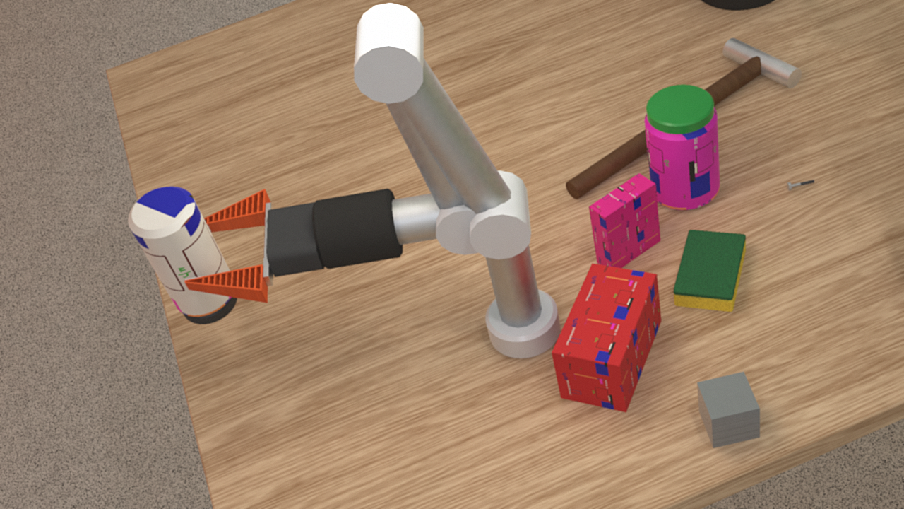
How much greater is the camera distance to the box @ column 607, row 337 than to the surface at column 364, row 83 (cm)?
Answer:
Looks like 15.0 cm.
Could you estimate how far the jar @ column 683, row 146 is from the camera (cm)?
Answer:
The camera is 125.1 cm from the jar @ column 683, row 146.
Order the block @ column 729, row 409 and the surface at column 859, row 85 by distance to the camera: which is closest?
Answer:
That would be the block @ column 729, row 409.
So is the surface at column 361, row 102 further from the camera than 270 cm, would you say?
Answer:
no
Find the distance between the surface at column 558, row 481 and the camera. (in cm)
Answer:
The depth is 109.6 cm.
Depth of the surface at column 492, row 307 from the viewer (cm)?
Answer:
That's 122.7 cm.
